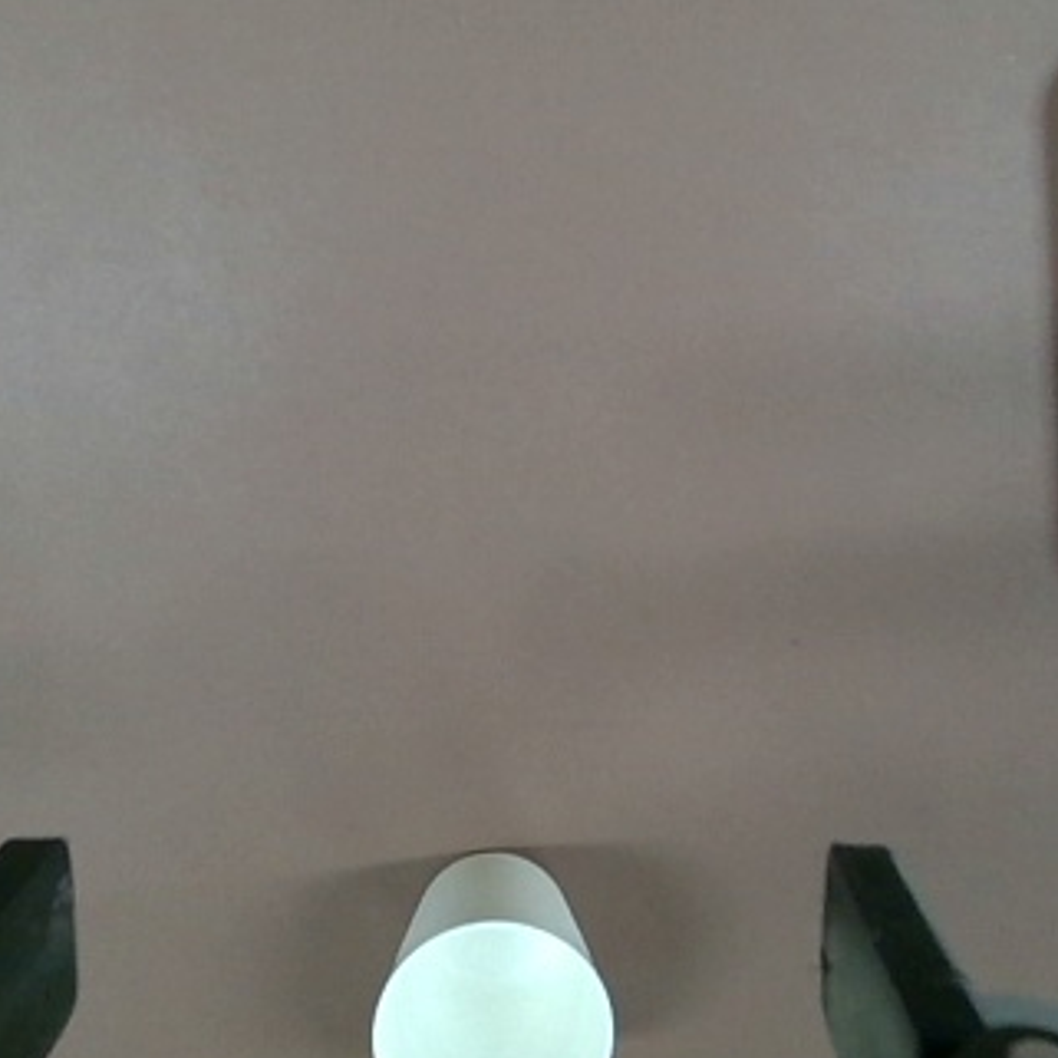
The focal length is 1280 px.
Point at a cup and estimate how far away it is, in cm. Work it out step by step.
Location: (499, 1010)
Endpoints: (395, 964), (611, 1054)
Apparent size = √((611 − 395)² + (1054 − 964)²) = 234 px
True size ≈ 7.4 cm
Distance from the camera = focal length × true size ÷ apparent size = 1280 × 7.4 ÷ 234 = 40.5 cm
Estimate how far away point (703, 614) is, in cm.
48.1
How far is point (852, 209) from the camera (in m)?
0.472
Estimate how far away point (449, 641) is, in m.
0.480
